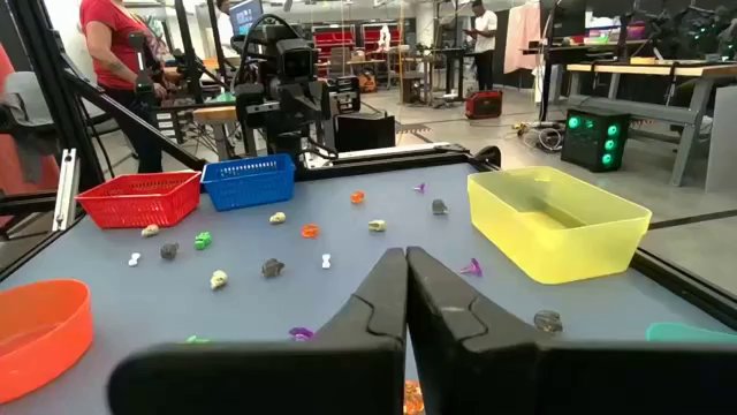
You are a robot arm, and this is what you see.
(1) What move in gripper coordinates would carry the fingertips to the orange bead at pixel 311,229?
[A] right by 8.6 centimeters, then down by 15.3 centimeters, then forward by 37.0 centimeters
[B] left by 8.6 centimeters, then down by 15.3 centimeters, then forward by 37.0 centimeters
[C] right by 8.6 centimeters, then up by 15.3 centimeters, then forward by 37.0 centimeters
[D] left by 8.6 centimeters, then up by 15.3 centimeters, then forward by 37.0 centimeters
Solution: B
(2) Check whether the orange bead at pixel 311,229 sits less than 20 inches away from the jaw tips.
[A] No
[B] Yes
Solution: B
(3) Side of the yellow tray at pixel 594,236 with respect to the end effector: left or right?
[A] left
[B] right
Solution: B
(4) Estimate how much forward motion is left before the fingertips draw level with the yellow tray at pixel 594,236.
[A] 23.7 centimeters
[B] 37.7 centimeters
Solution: A
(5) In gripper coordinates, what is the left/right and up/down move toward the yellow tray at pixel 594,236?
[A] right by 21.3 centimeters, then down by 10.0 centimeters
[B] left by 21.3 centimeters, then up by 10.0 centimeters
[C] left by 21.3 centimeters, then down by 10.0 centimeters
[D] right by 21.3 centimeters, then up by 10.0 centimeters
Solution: A
